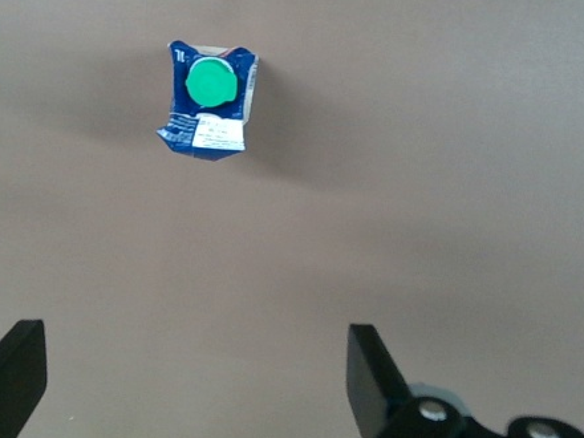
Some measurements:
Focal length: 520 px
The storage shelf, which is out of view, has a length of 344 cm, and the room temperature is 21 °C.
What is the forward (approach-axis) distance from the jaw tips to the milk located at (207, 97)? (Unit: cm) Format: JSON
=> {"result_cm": 19.8}
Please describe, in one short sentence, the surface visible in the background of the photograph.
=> The surface is plain, smooth and greyish-beige.
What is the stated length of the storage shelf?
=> 344 cm
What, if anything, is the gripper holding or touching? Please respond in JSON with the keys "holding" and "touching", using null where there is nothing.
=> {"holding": null, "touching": null}
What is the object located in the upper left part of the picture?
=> A blue and white carton with a green cap
